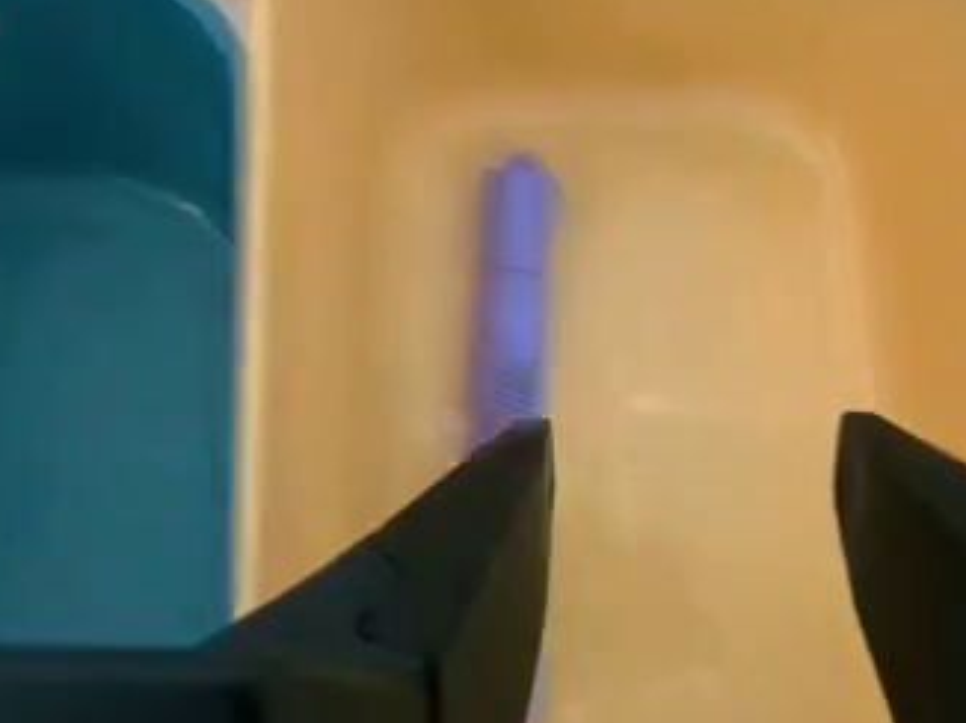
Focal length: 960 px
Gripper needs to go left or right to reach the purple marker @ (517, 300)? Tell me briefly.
Measured against the claw, the purple marker @ (517, 300) lies left.
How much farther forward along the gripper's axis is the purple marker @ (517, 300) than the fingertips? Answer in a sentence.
Projected onto the approach axis, the distance from the fingertips to the purple marker @ (517, 300) comes to 4.1in.
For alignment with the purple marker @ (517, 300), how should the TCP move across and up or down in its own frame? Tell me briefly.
Shift 1.1in to the left and 0.8in down.
